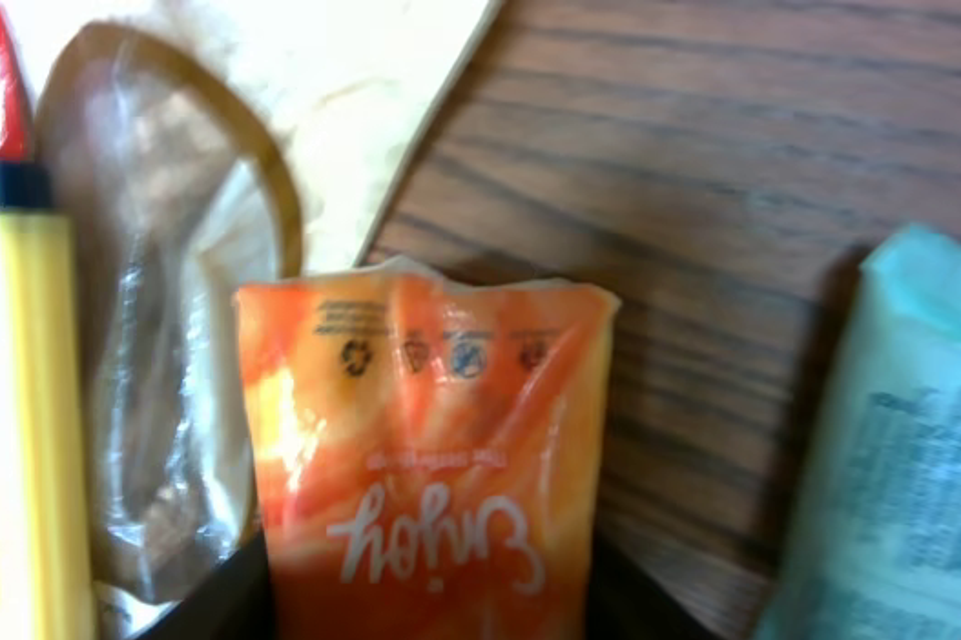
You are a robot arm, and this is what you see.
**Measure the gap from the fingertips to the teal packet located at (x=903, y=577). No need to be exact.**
63 millimetres

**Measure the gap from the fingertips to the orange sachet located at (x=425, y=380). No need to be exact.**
36 millimetres

